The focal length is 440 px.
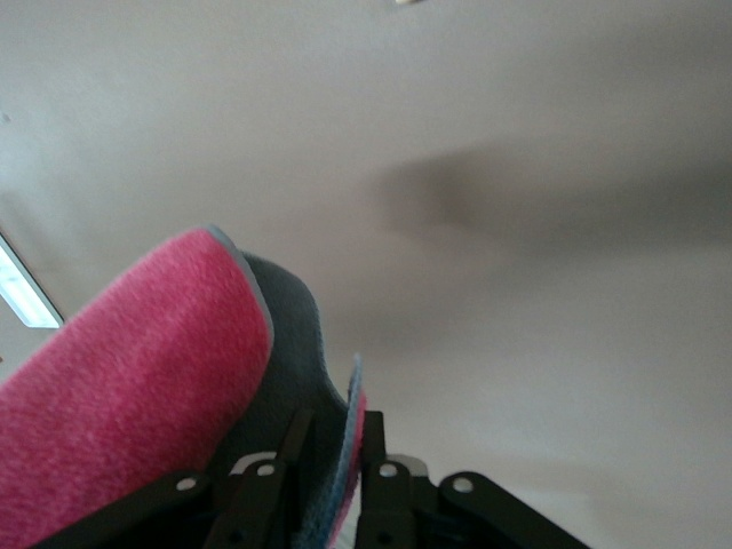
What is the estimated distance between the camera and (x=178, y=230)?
50.9cm

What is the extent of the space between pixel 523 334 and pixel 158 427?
1.148 feet

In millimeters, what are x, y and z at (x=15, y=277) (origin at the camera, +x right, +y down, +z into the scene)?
(-557, 2, 690)

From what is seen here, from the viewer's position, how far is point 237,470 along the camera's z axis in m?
0.126

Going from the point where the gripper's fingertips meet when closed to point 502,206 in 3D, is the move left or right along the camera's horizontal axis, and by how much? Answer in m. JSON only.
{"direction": "right", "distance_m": 0.118}

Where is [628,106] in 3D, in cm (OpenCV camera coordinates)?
(17.1, -11.2, 28.9)

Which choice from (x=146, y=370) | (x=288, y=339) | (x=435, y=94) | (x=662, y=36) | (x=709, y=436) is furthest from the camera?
(x=709, y=436)

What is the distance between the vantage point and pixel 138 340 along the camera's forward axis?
13.8 cm

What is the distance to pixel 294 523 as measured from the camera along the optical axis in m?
0.127

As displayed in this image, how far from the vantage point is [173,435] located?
0.432 ft

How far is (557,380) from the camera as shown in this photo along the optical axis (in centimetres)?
42.6

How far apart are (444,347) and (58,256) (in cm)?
56.2

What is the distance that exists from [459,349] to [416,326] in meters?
0.049

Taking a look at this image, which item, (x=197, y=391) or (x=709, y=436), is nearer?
(x=197, y=391)

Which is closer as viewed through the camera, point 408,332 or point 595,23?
point 595,23

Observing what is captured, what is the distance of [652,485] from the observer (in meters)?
0.454

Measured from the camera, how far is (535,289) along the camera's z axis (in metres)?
0.384

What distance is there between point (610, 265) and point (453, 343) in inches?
6.46

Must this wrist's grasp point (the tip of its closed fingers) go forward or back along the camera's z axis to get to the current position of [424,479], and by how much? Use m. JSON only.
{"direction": "back", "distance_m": 0.043}

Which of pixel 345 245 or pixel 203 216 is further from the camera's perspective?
pixel 203 216

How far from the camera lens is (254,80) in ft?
1.231

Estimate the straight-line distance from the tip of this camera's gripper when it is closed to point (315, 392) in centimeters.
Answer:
1.9

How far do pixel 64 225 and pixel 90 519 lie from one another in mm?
612

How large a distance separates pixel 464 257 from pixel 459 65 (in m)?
0.157

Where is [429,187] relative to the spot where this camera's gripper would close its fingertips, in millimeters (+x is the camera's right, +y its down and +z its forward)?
(61, -134, 205)

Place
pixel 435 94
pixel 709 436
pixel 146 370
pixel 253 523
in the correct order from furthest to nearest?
pixel 709 436
pixel 435 94
pixel 146 370
pixel 253 523

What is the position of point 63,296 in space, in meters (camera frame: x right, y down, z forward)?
(-0.479, 0.032, 0.687)
